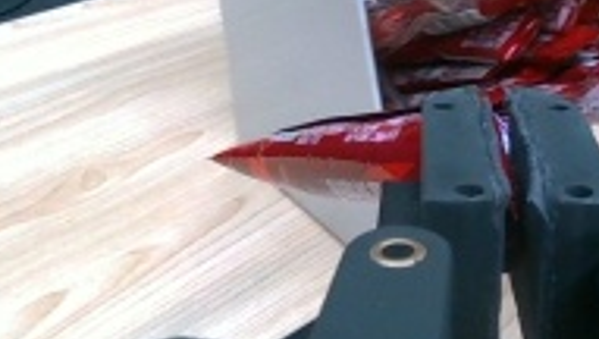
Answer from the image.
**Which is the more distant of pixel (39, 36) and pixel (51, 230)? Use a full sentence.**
From the camera's viewpoint, the farther of pixel (39, 36) and pixel (51, 230) is pixel (39, 36).

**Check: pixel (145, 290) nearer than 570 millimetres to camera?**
Yes

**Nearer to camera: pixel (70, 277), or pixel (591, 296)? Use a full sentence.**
In this photo, of pixel (70, 277) and pixel (591, 296), the one closer to the camera is pixel (591, 296).

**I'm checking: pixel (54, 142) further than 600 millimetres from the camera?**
No

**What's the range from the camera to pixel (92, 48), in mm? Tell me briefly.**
In camera coordinates, pixel (92, 48) has a depth of 442 millimetres.

